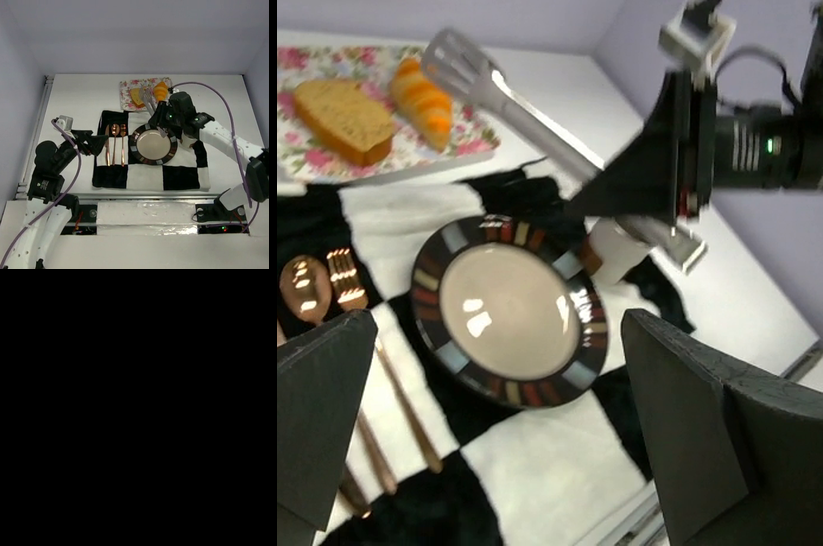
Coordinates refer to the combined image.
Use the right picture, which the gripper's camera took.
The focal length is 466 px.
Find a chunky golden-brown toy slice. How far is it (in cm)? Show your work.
Location: (346, 119)
Endpoints: (305, 80), (386, 157)
Span in the image = sqrt((386 - 305)**2 + (157 - 80)**2) = 112 px
True span ~ 12.6 cm
Depth = focal length * true span / span in the image = 466 * 12.6 / 112 = 52.4 cm
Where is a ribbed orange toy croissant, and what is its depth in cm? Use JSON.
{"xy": [424, 101], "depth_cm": 58.2}
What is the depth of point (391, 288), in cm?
44.4
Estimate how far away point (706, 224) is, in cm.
80.3
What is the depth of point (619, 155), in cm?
33.5
